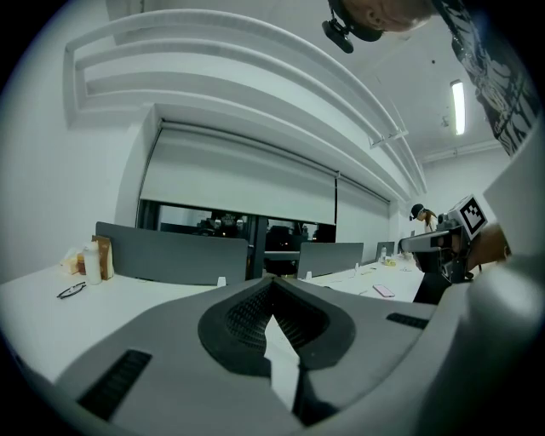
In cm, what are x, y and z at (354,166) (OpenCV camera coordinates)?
(91.7, -54.4, 121.1)

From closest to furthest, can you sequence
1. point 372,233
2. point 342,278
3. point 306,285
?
point 306,285, point 342,278, point 372,233

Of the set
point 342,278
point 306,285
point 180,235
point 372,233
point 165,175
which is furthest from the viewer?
point 372,233

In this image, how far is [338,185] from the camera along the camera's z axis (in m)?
1.362

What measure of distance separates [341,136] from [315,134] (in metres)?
0.265

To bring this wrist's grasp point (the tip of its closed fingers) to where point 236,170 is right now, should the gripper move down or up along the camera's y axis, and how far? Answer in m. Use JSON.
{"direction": "up", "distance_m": 0.392}

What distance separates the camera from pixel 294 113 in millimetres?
857

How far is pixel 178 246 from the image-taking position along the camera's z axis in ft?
1.638

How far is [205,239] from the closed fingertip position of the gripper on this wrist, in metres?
0.540

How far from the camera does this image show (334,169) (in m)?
1.304

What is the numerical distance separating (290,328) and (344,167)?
59.17 inches

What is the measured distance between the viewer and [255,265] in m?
0.959

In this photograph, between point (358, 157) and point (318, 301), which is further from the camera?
point (358, 157)

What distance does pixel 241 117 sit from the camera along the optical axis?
2.408 ft

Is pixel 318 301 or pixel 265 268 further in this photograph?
pixel 265 268

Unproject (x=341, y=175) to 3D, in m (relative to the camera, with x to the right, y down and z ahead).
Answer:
(0.815, -0.468, 1.351)

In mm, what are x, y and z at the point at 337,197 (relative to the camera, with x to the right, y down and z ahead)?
(750, -213, 1341)

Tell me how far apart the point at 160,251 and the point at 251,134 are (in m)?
0.974

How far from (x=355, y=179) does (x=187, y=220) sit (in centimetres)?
186.7

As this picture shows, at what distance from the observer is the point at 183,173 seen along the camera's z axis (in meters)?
0.762

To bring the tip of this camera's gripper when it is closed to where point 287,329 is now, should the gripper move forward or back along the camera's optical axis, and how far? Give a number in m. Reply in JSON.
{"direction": "back", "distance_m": 0.028}

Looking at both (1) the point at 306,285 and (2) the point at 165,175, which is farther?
(2) the point at 165,175

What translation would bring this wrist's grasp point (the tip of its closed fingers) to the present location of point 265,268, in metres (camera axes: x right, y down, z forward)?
(-0.056, 0.397, 0.940)

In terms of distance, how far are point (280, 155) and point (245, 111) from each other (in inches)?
18.28

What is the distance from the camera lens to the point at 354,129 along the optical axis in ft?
3.498

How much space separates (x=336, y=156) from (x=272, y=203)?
77.6 centimetres

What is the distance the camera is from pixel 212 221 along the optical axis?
3.101 feet
